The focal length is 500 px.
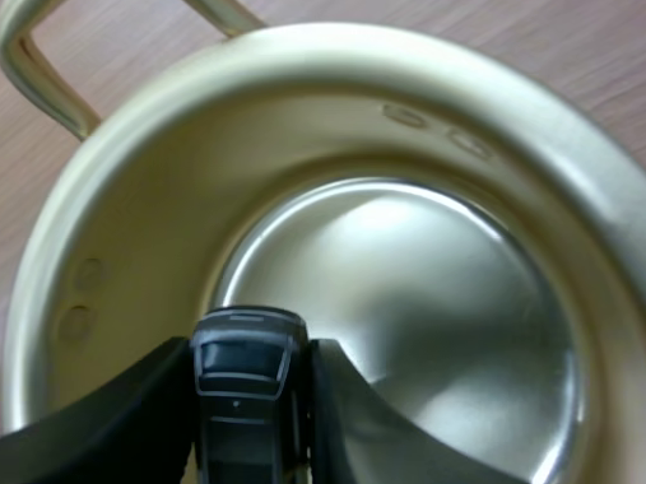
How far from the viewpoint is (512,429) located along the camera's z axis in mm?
140

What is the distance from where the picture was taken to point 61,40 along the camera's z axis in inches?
9.17

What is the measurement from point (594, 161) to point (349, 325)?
9.5 centimetres

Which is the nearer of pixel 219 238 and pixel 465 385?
pixel 465 385

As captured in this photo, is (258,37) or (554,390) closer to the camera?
(258,37)

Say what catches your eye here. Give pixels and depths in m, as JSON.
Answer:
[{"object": "car", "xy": [242, 420], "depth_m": 0.101}]

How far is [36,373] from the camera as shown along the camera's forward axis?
0.131m

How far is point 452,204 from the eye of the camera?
145mm

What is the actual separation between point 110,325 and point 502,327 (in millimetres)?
115

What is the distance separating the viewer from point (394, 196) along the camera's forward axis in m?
0.153

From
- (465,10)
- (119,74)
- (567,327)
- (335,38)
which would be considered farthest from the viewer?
(119,74)

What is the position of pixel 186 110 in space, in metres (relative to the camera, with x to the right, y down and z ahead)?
(-0.032, -0.031, 0.114)

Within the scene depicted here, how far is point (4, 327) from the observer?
0.248 m

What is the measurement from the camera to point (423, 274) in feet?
0.493

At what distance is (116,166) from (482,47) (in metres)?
0.112

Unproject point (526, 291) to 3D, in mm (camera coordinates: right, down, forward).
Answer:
(56, 13, 137)

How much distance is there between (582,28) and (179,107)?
0.373 ft

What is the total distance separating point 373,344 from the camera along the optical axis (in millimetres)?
157
